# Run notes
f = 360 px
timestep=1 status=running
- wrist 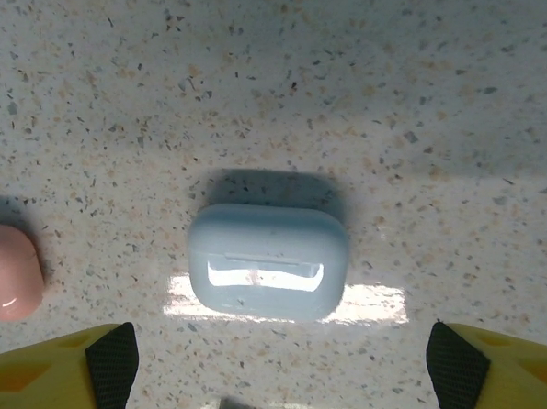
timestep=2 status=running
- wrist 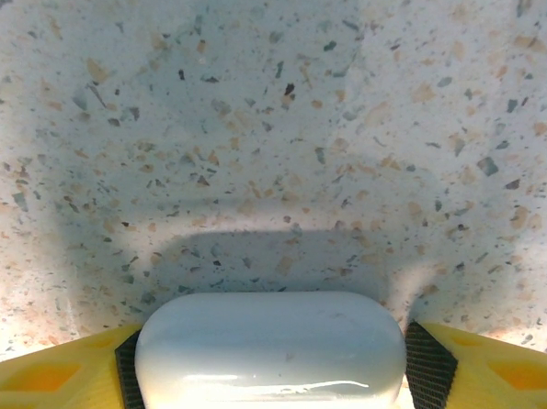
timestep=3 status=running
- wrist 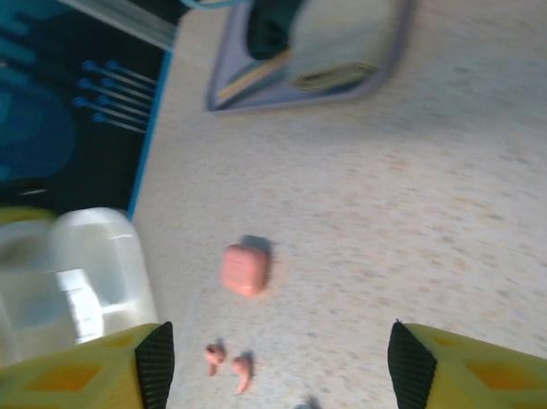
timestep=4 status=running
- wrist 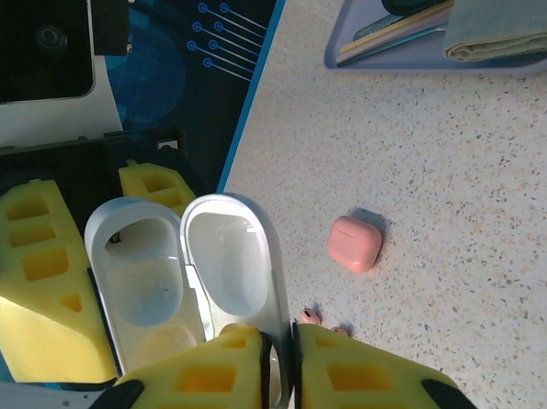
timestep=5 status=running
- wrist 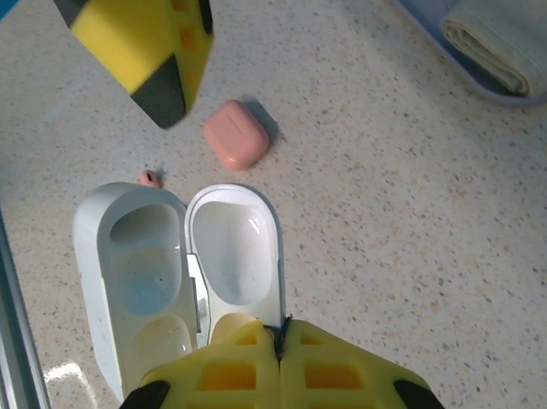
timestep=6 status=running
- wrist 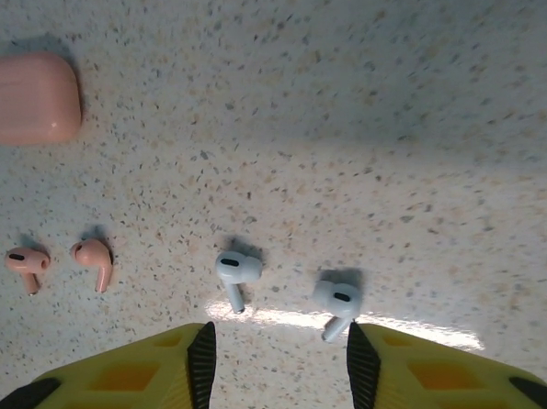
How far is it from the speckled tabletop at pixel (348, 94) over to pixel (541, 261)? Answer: roughly 10.3 centimetres
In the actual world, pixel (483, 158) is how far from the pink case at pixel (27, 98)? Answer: roughly 20.6 centimetres
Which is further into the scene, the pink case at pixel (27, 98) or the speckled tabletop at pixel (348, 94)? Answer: the pink case
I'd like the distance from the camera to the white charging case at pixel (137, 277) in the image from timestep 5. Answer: roughly 9.5 centimetres
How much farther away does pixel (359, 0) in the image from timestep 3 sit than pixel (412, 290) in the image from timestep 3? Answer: roughly 3.9 centimetres
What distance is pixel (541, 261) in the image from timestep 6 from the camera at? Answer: roughly 14.2 centimetres
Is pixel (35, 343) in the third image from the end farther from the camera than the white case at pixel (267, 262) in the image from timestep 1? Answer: no
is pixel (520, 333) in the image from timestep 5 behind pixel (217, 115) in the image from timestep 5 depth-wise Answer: no
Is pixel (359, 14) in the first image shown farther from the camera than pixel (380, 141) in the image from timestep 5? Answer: no
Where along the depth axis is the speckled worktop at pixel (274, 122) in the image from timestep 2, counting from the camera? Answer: roughly 7.2 centimetres
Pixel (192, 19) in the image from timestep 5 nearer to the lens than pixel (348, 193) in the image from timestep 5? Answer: yes
